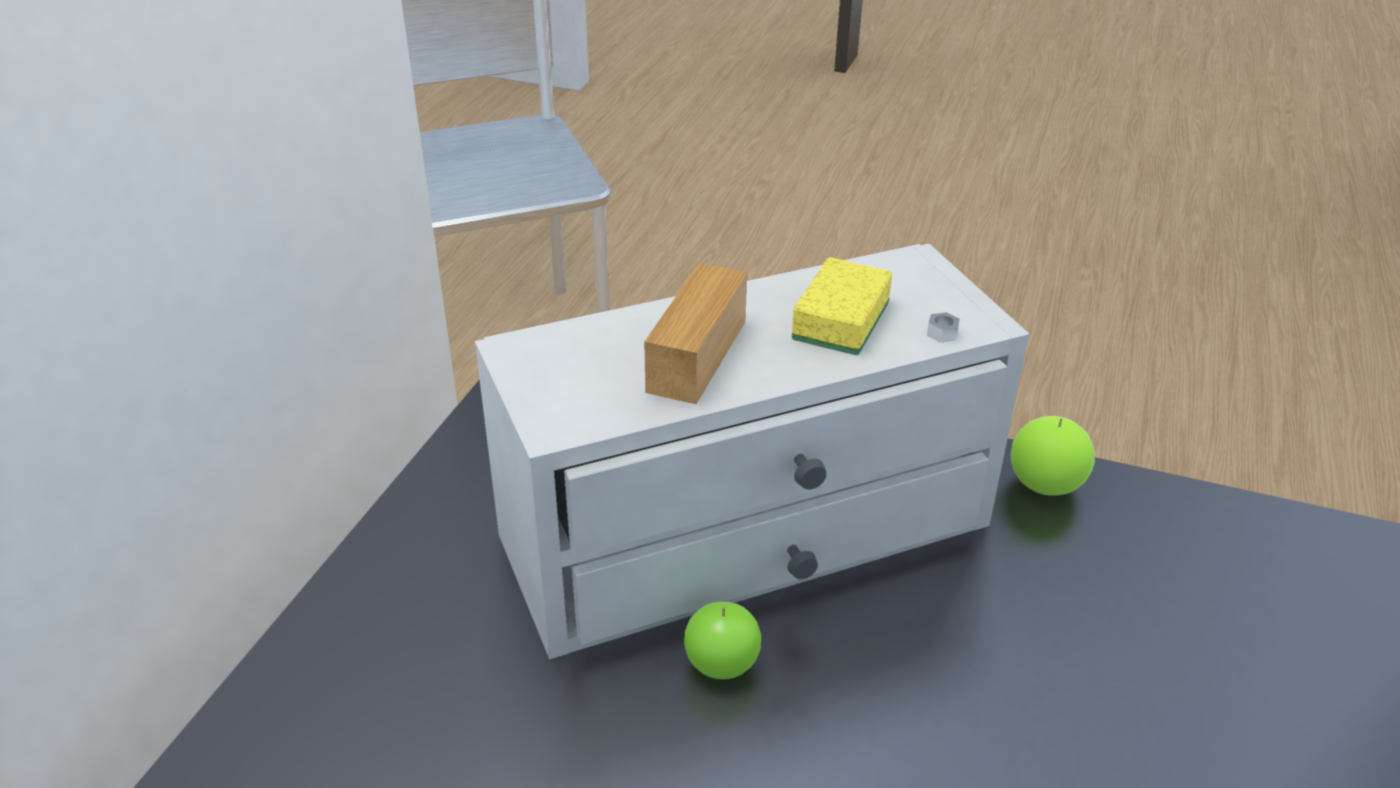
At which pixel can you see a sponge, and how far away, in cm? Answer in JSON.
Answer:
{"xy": [841, 306], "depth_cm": 104.5}

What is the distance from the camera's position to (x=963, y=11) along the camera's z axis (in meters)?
4.58

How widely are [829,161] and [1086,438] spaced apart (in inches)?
97.06

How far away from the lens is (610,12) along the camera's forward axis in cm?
453.8

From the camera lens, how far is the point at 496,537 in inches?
46.91

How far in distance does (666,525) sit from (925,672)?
0.27m

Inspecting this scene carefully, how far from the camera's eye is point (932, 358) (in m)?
1.04

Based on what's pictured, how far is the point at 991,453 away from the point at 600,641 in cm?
40.3

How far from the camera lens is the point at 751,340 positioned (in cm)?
106.1

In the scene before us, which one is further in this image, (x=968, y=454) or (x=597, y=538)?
(x=968, y=454)

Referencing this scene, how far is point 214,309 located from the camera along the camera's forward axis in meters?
1.10

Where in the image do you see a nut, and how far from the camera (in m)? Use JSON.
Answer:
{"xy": [943, 327], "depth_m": 1.056}

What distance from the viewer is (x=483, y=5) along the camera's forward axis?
8.275 ft

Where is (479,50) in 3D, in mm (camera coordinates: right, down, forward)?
(-466, -725, 2574)

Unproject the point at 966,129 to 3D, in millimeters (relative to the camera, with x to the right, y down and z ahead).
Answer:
(822, -815, 3757)

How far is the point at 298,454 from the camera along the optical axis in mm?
1277

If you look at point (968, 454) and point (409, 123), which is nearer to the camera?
point (968, 454)

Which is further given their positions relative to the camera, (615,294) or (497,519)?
(615,294)

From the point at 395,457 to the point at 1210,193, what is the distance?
9.003 ft
